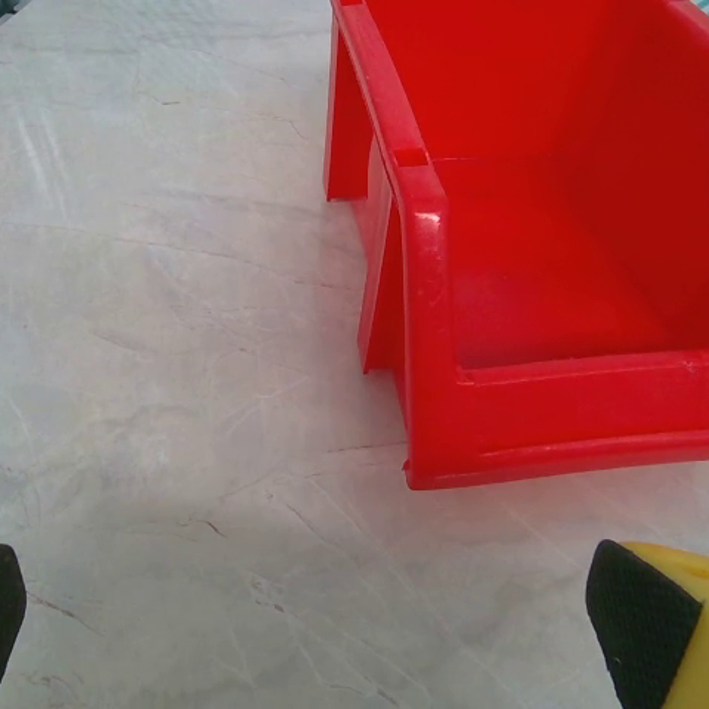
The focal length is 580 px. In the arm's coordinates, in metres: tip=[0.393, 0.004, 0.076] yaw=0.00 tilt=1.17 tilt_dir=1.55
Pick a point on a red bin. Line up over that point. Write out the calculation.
Red bin: at (560, 166)
Going straight down, the gripper lands at: (293, 666)
Offset right in the picture: about 0.118 m
Offset up in the picture: about 0.197 m
Picture right, in the arm's axes = (cos(yaw), sin(yaw)) = (cos(0.00), sin(0.00)) = (1.000, 0.000)
Picture up, in the arm's axes = (-sin(yaw), cos(yaw)) = (0.000, 1.000)
Move = offset right * picture right + offset up * picture up = 0.118 * (1.000, 0.000) + 0.197 * (0.000, 1.000) = (0.118, 0.197) m
New position = tip + move = (0.393, 0.004) + (0.118, 0.197) = (0.511, 0.201) m
Distance to move = sqrt(0.118^2 + 0.197^2) = 0.230 m
Lined up before moving (within 0.02 m)? 0.230 >= 0.02, so no
